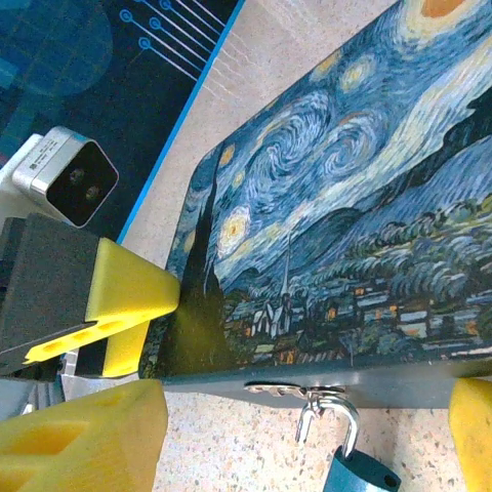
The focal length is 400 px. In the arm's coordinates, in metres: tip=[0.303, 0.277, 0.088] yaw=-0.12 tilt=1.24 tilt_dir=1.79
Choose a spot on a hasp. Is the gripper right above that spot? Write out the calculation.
Hasp: at (284, 390)
Where the gripper would land: (319, 403)
Error right in the image ≈ -0.026 m
Error up in the image ≈ 0.012 m
Image right, in the arm's axes = (cos(yaw), sin(yaw)) = (cos(-0.12), sin(-0.12)) = (0.993, -0.120)
Image up, in the arm's axes = (-sin(yaw), cos(yaw)) = (0.120, 0.993)
Move = error right * image right + error up * image up = -0.026 * (0.993, -0.120) + 0.012 * (0.120, 0.993) = (-0.024, 0.015) m
Goal = tip + move = (0.303, 0.277) + (-0.024, 0.015) = (0.279, 0.292) m
Length of the move = sqrt((-0.024)^2 + 0.015^2) = 0.028 m
Lined up (within 0.02 m)? 0.028 >= 0.02, so no
